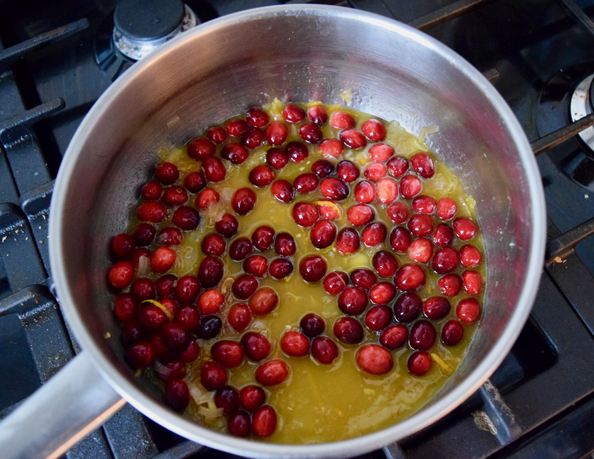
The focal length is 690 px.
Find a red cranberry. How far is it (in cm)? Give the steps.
Pixel: (374, 359)
Edges: (357, 353), (392, 365)
Apparent size = √((392 - 357)² + (365 - 353)²) = 37 px
Real size ≈ 1.6 cm
Distance from the camera = focal length × real size / apparent size = 690 × 1.6 / 37 = 29.8 cm
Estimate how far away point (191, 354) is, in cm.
29.2
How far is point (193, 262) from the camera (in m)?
0.32
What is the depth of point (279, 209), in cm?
32.7
